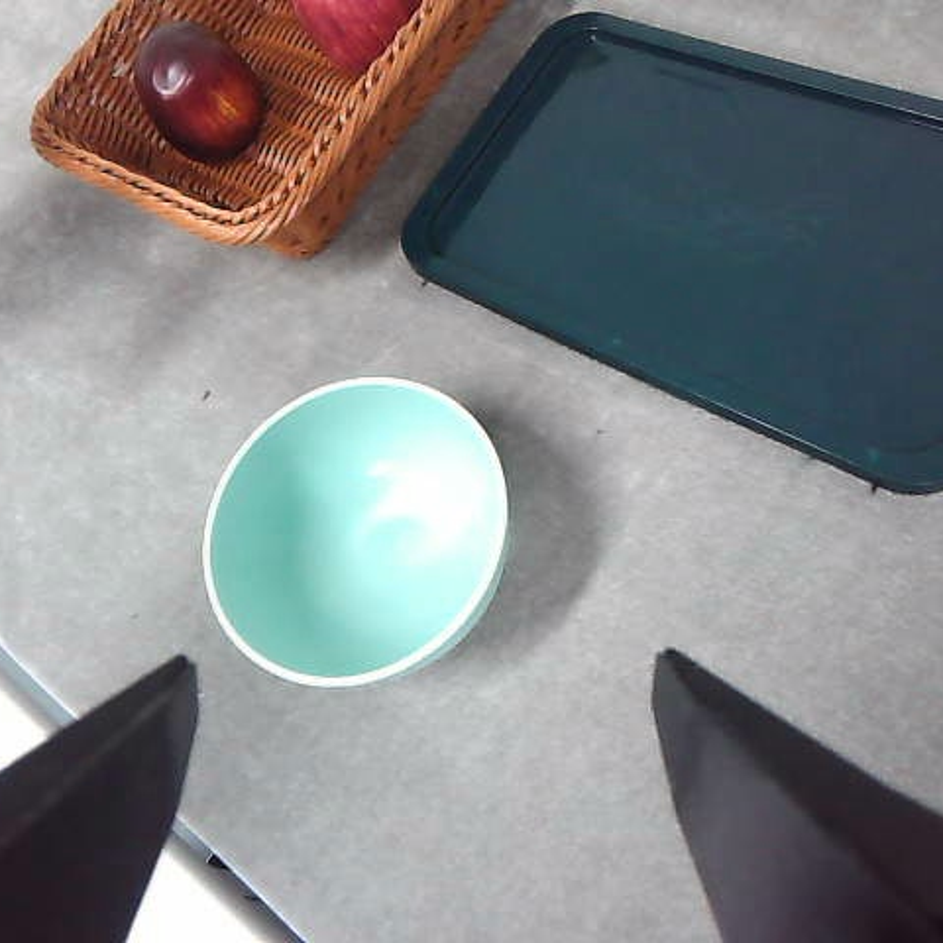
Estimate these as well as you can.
Would the dark tray at x=743, y=238 be on the right or left hand side of a person looking over the camera's shoulder? Answer: right
Which side edge of the image, right or left, would the dark tray at x=743, y=238 reach if pushed sideways along the longest route out? Answer: left
